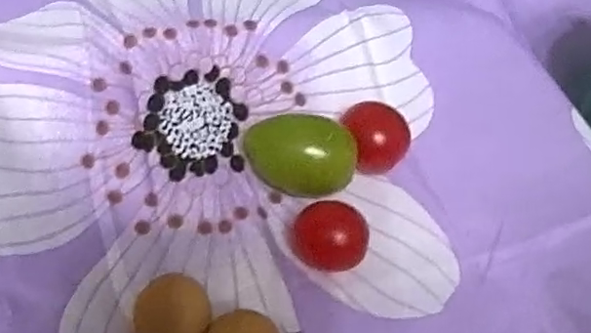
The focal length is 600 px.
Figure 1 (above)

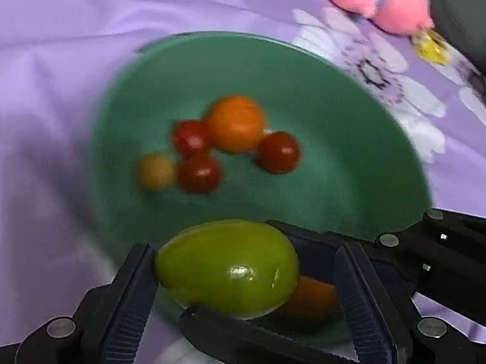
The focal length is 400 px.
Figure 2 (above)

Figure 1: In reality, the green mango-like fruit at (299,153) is 4.5 cm wide.
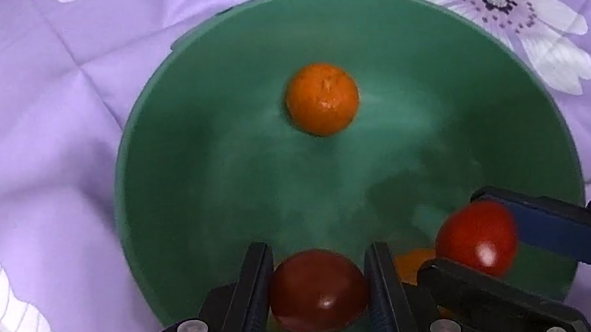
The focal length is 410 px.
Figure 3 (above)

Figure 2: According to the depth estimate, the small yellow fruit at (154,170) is 24.6 cm from the camera.
